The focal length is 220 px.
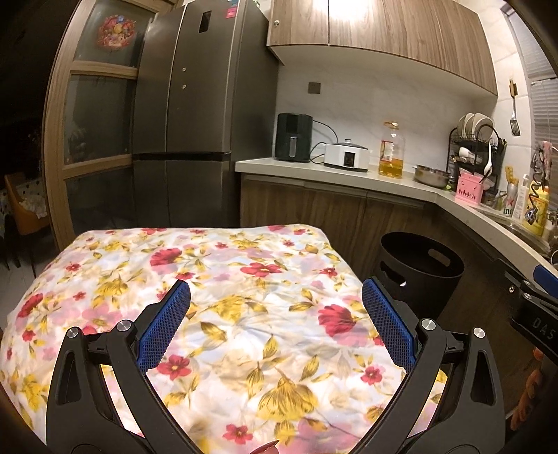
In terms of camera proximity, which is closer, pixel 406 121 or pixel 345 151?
pixel 345 151

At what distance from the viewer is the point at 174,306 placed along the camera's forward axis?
0.290 ft

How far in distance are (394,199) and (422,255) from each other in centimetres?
44.3

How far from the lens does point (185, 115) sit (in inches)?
34.13

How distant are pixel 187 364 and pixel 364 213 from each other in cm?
90.5

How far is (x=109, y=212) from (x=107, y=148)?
16.11 inches

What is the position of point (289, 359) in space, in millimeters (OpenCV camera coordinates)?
(16, 178, 236)

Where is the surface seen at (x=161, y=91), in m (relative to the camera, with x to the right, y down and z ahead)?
(-0.622, -0.706, 0.860)

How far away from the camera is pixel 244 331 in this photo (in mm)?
269

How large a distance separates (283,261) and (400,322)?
0.426 meters

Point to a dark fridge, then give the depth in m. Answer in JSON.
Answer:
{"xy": [195, 111], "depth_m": 0.848}

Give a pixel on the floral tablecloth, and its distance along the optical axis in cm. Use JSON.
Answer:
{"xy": [223, 279], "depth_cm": 37.1}

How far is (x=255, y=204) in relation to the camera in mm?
1066

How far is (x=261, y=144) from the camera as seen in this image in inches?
50.14

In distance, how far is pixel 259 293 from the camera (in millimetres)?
344

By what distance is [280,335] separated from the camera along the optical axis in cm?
26.9

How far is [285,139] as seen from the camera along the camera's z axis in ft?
3.896

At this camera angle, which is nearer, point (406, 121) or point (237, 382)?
point (237, 382)

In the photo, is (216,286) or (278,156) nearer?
(216,286)
